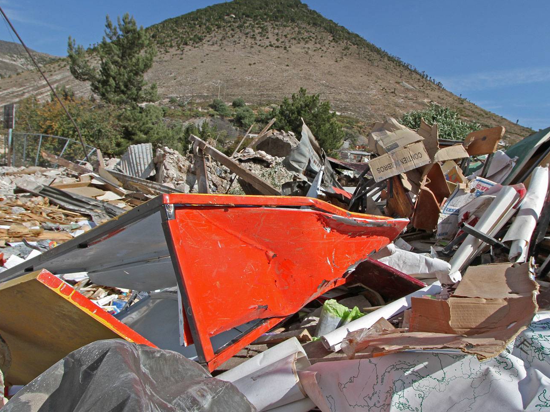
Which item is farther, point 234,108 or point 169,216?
point 234,108

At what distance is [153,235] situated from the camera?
1.80 m

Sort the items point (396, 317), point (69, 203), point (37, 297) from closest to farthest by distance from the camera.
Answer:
point (37, 297) < point (396, 317) < point (69, 203)

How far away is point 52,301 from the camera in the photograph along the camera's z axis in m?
1.41

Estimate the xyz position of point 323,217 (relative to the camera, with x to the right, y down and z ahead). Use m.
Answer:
(0.27, 0.06, 2.09)

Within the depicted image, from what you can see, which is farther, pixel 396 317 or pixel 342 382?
pixel 396 317

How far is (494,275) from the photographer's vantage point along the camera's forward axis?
234 cm

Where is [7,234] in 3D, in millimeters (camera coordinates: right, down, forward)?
(-3882, 394, 6064)

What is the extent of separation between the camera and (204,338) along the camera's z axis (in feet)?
5.68

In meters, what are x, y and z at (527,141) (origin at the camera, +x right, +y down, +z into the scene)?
(3.72, -0.95, 5.33)

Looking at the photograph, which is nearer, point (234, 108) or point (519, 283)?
point (519, 283)

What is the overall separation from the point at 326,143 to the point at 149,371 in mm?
16401

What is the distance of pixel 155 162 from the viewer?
11397mm

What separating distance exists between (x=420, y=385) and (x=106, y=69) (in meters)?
26.9

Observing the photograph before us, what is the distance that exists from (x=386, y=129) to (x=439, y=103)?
1807 inches

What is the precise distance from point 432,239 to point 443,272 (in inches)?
70.7

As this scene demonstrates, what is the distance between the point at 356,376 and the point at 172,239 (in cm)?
104

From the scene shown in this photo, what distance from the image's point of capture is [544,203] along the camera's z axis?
376 centimetres

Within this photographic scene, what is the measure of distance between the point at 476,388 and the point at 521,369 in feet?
0.75

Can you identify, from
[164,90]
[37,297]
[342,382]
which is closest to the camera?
[37,297]

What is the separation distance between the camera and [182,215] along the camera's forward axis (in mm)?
1615

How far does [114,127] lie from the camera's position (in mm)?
19268

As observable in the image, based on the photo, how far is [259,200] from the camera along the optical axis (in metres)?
1.83
